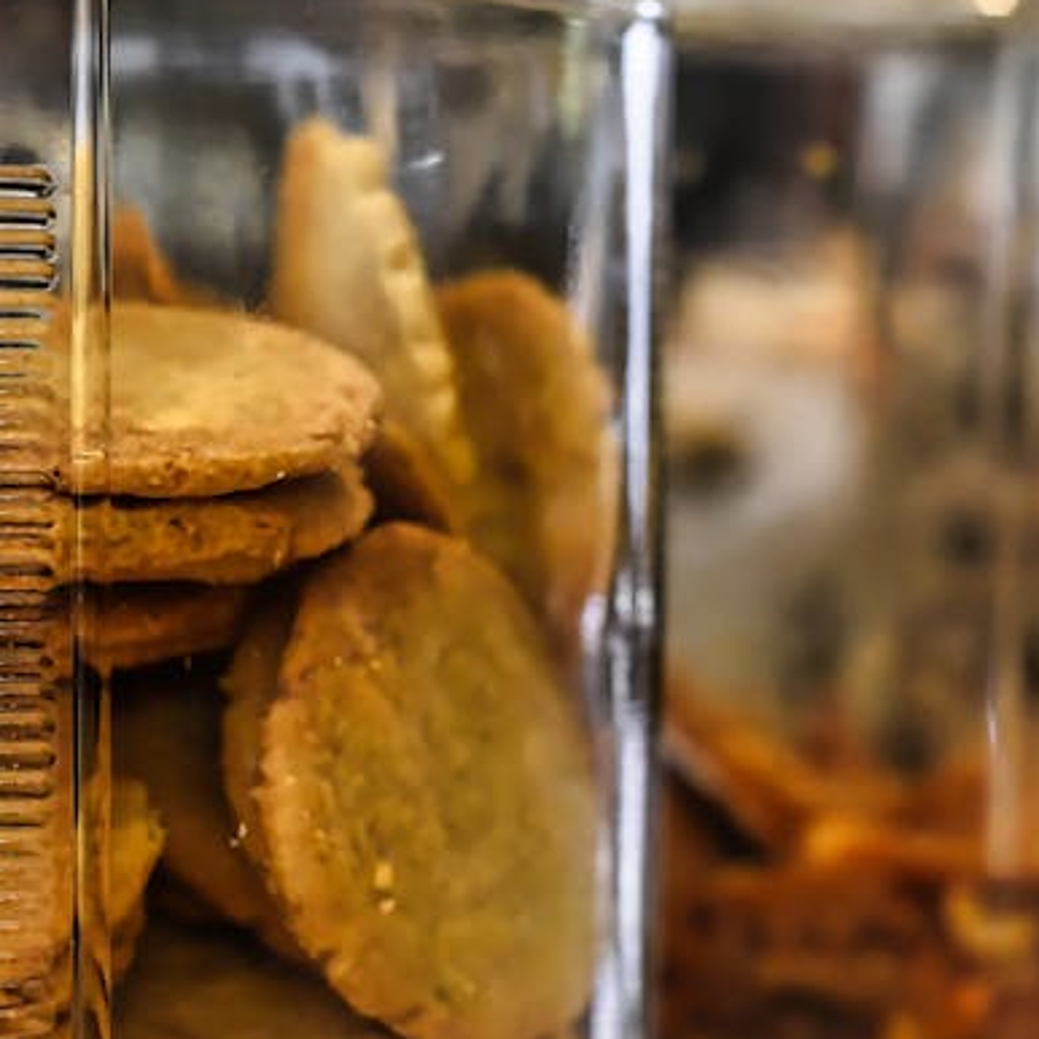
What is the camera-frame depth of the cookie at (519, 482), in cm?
57.2
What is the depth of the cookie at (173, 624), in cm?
49.6
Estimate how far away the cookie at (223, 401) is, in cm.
49.9
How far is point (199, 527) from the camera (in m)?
0.498
